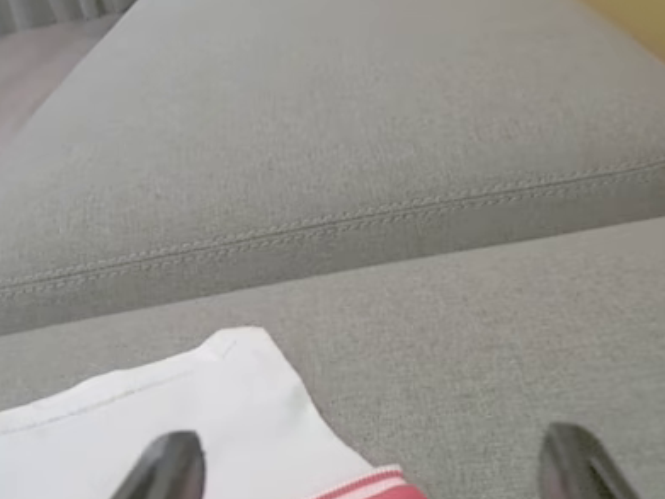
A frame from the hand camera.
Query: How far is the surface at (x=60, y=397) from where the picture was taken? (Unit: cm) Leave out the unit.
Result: 27.2
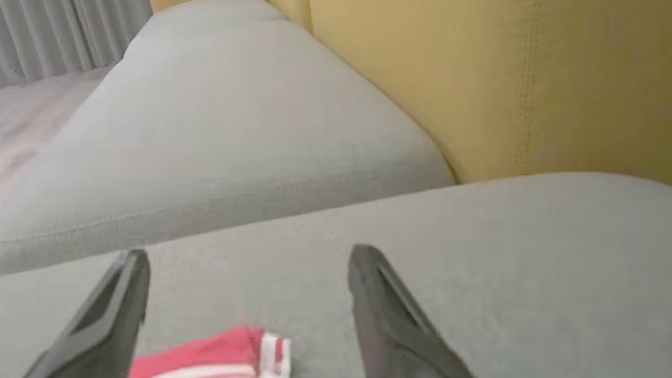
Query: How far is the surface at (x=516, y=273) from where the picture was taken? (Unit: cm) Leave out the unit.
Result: 29.8
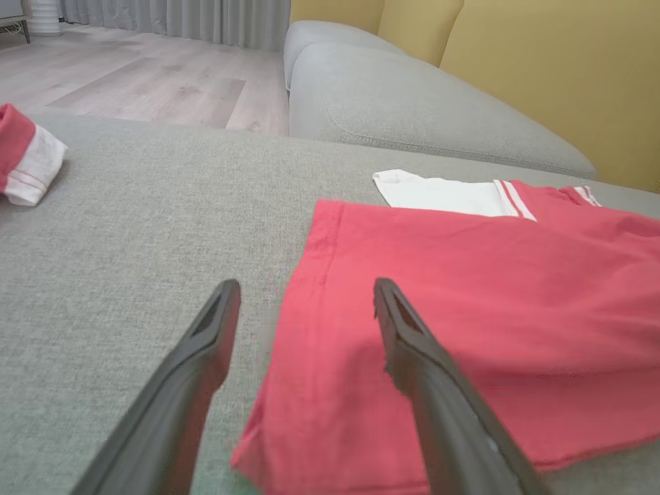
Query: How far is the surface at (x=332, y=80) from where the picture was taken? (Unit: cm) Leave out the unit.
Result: 80.0
